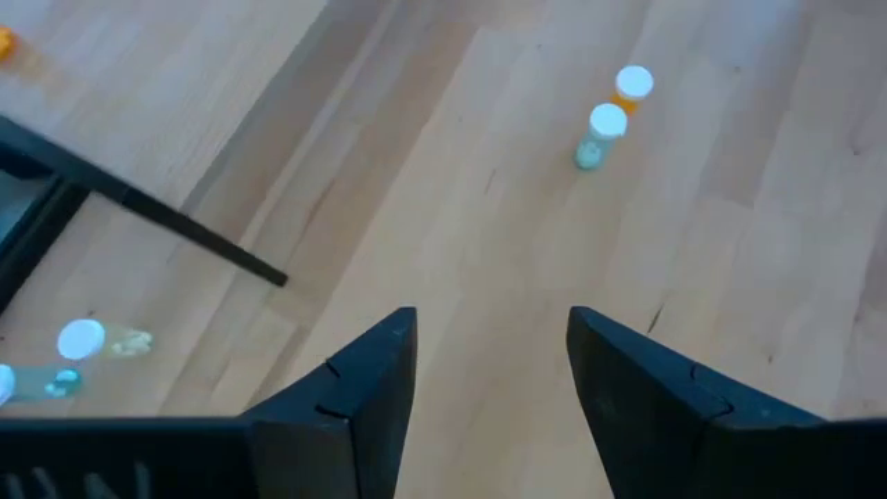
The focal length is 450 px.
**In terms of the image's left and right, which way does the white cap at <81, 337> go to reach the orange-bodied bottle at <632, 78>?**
right

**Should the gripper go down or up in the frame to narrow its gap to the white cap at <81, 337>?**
down

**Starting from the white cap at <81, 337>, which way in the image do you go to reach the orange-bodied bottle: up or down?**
up

